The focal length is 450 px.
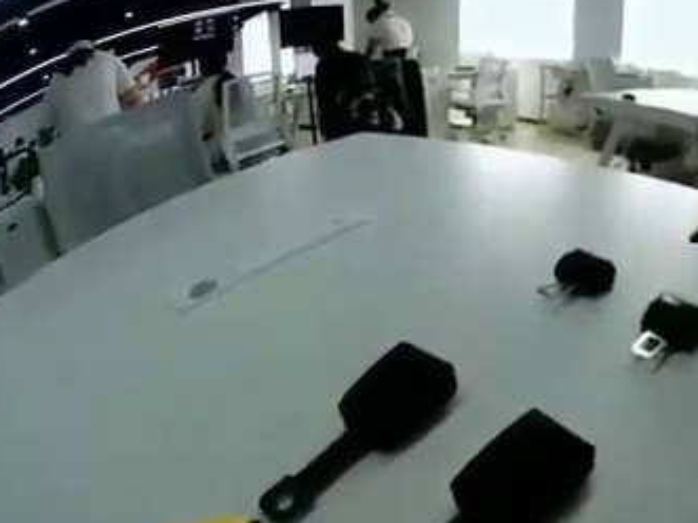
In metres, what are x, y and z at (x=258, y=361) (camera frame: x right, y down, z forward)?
(-0.083, 0.084, 0.384)

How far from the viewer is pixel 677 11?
2958 millimetres

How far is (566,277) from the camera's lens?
39.1cm

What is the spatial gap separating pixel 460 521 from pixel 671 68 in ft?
15.34

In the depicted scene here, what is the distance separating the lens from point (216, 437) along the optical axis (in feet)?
1.03

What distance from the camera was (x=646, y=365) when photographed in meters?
0.28

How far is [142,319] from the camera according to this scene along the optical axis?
0.49 m

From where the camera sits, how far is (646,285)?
0.37 m

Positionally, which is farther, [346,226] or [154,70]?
[154,70]

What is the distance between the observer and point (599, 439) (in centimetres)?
23.4

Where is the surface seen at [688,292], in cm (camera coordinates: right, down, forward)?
(32.8, 2.5, 34.5)

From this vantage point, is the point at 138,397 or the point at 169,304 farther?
the point at 169,304

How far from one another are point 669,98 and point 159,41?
6136 millimetres

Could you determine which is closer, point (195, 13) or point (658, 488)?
point (658, 488)

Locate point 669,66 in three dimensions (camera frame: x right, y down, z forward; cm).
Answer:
(289.1, -204.2, 321.7)

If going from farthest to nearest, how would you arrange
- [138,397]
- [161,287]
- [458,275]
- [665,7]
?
[665,7]
[161,287]
[458,275]
[138,397]

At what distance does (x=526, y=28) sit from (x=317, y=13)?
244.4cm

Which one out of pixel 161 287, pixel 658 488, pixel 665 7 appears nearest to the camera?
pixel 658 488

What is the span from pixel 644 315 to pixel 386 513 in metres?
0.26

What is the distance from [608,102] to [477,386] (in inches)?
83.16

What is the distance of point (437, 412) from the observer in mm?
290

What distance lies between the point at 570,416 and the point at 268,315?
0.979ft

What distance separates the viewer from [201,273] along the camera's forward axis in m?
0.57
